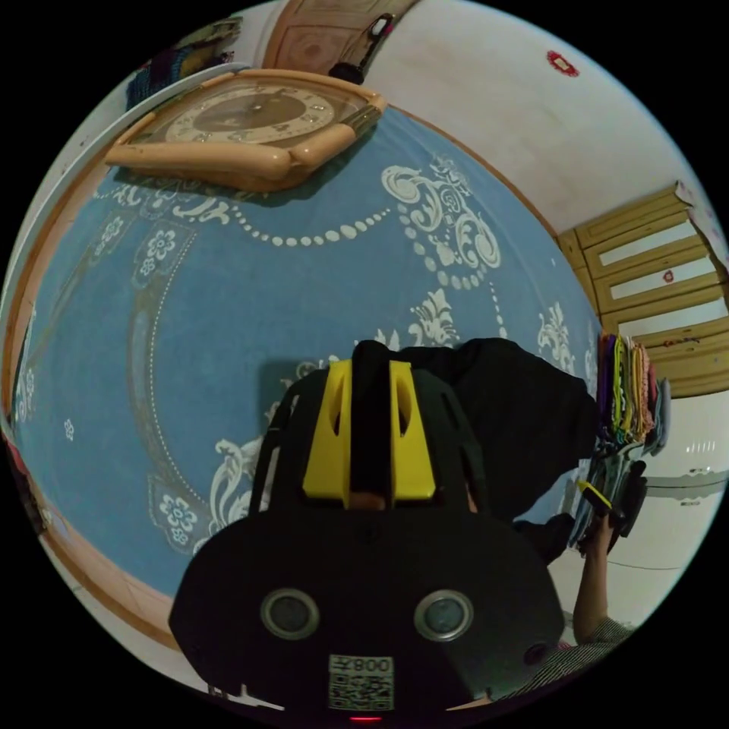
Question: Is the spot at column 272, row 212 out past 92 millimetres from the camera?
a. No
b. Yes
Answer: b. Yes

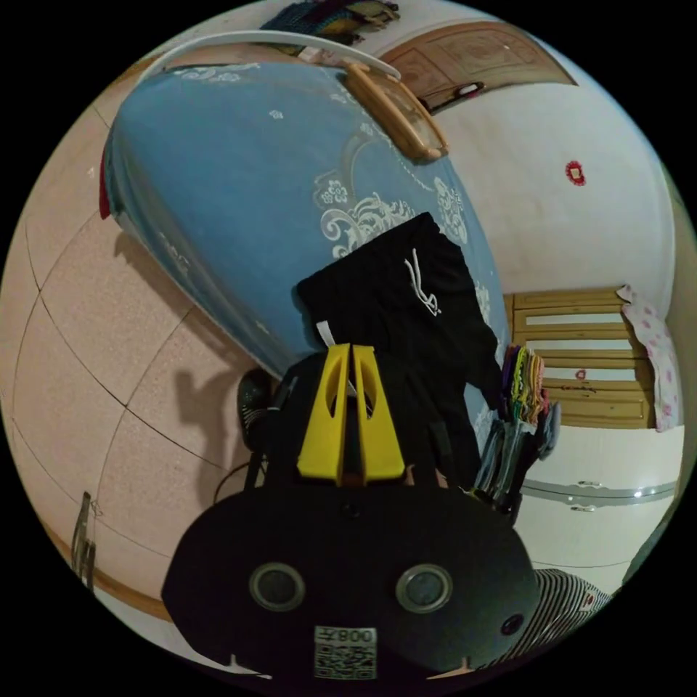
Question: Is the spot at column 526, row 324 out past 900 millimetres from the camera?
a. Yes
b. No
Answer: a. Yes

